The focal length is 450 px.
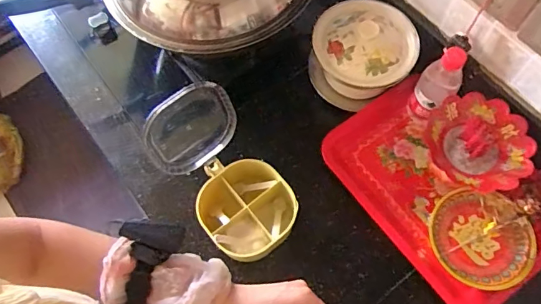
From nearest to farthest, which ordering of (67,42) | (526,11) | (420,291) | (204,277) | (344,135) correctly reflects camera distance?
(204,277) → (526,11) → (420,291) → (344,135) → (67,42)

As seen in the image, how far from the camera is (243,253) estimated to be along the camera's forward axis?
0.67 metres

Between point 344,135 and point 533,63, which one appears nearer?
point 533,63

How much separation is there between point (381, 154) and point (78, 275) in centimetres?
53.0

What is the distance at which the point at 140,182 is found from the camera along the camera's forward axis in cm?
79.3

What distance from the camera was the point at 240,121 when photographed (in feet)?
2.79

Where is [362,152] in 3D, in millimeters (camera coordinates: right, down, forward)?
(163, 2, 793)

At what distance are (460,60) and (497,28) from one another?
3.13 inches

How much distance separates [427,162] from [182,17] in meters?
0.48

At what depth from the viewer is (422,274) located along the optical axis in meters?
0.71

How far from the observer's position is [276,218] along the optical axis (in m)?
0.71

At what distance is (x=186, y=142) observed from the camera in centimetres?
65.9

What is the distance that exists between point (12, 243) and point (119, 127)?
1.436 feet

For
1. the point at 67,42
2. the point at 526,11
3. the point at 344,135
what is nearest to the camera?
the point at 526,11

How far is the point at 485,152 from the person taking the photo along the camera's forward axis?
0.69 metres

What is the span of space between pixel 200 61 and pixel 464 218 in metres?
0.54

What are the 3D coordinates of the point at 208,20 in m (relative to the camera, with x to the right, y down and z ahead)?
(-0.099, -0.211, 0.714)

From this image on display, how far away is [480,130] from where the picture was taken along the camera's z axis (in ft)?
2.28

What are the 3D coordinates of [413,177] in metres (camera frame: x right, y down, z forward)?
(0.250, 0.044, 0.779)

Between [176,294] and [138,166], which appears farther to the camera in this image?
[138,166]

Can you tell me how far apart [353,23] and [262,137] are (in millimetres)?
261

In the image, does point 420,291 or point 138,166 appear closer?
point 420,291

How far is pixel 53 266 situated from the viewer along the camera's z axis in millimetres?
451
